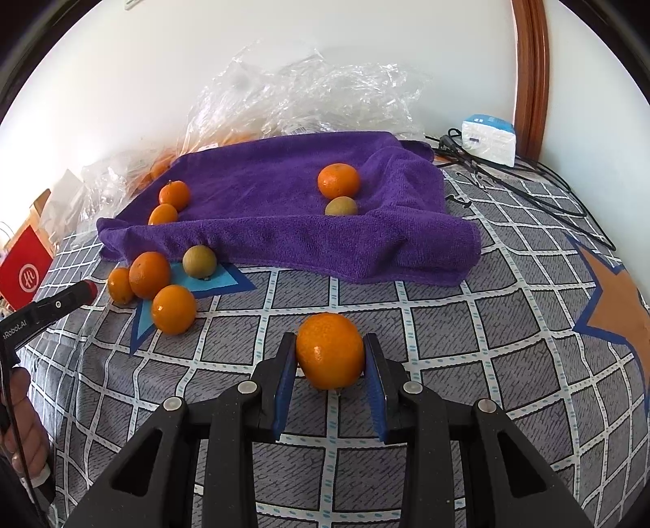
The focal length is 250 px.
23 cm — is the purple towel near (284, 228) closer than that to the camera?
Yes.
Find a small green-brown fruit. Give the pixel, then the depth in cm.
(341, 206), 18.4 cm
Guess how far the orange near (338, 180) is from the lens.
About 20.9 cm.
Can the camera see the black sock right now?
No.
